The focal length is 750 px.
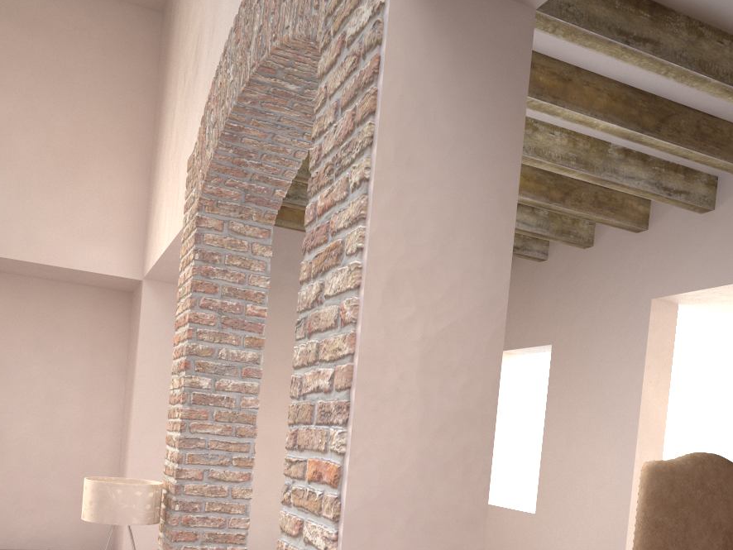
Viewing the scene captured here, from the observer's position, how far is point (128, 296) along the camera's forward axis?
260 inches

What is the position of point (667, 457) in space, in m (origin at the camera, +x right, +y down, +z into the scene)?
(3.40, 2.01, 8.21)

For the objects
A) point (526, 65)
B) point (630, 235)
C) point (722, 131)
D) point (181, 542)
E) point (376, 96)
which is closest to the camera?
point (376, 96)

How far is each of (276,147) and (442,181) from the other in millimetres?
1874

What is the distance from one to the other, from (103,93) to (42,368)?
7.16 ft

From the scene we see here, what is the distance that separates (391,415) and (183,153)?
10.7 feet

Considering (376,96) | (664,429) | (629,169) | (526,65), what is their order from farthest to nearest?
(664,429)
(629,169)
(526,65)
(376,96)

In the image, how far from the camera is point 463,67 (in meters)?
1.94

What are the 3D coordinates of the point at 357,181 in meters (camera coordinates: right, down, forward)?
(-0.02, -0.21, 1.85)

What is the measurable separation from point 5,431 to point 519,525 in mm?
4244

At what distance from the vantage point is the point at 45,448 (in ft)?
20.1

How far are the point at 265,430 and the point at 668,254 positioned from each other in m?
3.34

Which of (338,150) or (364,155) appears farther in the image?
(338,150)

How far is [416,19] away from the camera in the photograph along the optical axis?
1.91 meters

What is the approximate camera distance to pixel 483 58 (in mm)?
1967

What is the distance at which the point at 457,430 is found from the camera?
1785 millimetres

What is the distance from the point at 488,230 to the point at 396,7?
1.73 ft

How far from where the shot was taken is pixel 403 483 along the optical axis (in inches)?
67.2

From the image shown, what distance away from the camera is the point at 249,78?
10.3ft

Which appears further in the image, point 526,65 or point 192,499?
point 192,499

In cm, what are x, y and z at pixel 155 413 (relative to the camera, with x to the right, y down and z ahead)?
(-164, 105, 579)

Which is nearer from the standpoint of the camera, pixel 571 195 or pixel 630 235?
pixel 571 195

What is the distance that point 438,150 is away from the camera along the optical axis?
1878mm
